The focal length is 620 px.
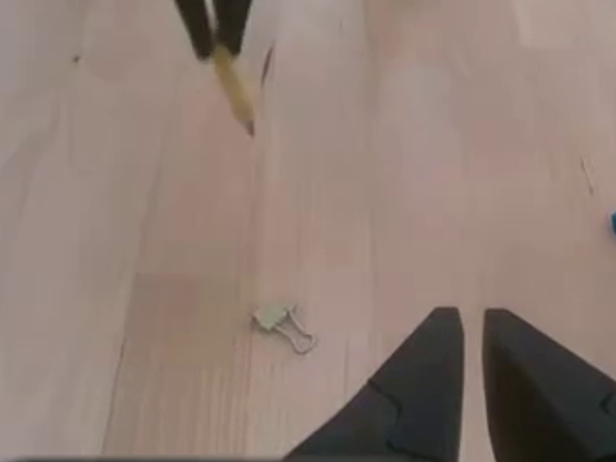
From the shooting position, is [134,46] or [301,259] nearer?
[301,259]

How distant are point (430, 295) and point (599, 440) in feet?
0.66

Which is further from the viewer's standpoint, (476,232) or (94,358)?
(476,232)

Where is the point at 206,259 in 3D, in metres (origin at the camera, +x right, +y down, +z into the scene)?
(-0.040, 0.012, 0.260)

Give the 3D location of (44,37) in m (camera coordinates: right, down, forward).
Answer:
(-0.125, -0.093, 0.322)

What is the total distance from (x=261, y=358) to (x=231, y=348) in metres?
0.01

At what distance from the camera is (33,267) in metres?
0.26

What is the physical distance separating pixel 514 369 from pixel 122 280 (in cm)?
20.0

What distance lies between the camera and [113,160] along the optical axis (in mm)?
285

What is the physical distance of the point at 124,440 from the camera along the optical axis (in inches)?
8.68

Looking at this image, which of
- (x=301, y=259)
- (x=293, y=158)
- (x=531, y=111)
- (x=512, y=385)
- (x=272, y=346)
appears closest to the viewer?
(x=512, y=385)

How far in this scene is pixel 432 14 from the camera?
0.36 metres

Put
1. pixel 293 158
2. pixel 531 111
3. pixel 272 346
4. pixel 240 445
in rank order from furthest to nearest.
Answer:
1. pixel 531 111
2. pixel 293 158
3. pixel 272 346
4. pixel 240 445

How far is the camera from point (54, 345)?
0.782 feet

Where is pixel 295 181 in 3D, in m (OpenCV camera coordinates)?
(-0.004, -0.022, 0.285)

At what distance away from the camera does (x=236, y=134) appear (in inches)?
11.71

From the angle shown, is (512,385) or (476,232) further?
(476,232)

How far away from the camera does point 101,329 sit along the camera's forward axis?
24.2 cm

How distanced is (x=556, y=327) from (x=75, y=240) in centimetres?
20.2

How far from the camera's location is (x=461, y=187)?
0.29 meters

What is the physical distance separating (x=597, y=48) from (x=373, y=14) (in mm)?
140

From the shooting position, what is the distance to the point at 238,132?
29.8 cm

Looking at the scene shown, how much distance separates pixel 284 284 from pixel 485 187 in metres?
0.11
